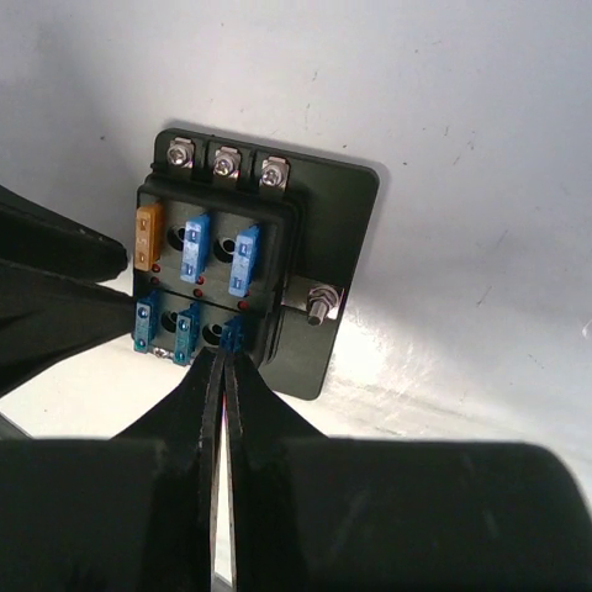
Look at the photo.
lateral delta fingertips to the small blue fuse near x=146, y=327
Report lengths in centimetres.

2.3 cm left.

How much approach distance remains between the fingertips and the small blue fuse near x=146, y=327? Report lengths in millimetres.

Roughly 14 mm.

